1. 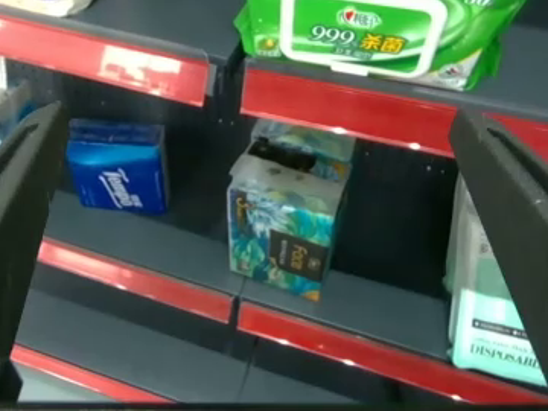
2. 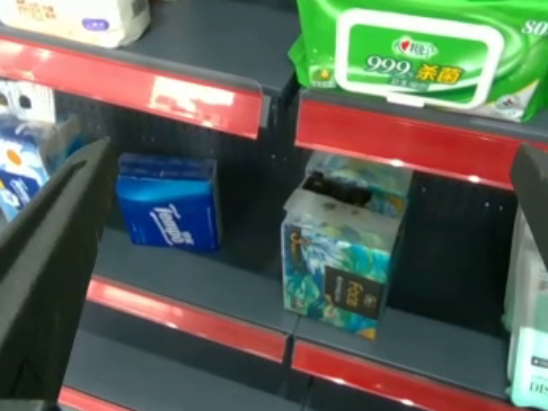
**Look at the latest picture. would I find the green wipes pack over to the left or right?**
right

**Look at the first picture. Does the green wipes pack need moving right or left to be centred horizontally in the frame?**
left

